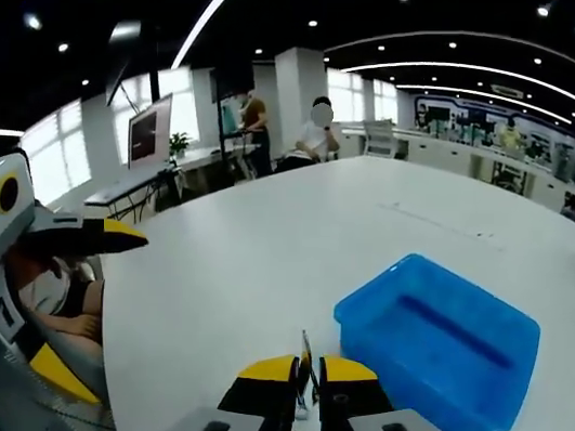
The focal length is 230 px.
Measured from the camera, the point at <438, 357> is 5.6 in away.
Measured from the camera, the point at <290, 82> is 129.0 in away.
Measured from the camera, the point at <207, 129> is 156.7 in away.
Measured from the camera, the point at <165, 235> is 18.0 in away.
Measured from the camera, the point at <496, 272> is 9.0 in away.
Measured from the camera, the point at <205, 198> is 26.1 in away.
